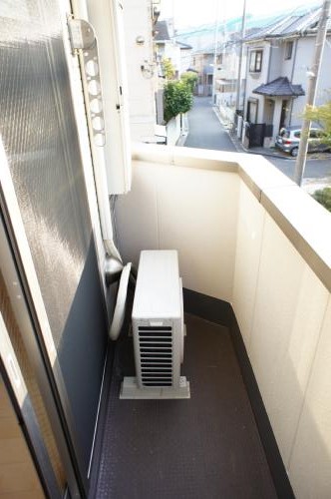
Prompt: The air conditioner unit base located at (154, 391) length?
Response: Approximately 0.35 m.

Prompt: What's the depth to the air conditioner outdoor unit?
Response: Approximately 1.99 m.

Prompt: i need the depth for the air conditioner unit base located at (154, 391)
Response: Approximately 2.17 m.

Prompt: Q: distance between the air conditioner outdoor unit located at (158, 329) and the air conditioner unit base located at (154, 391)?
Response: Approximately 0.40 m.

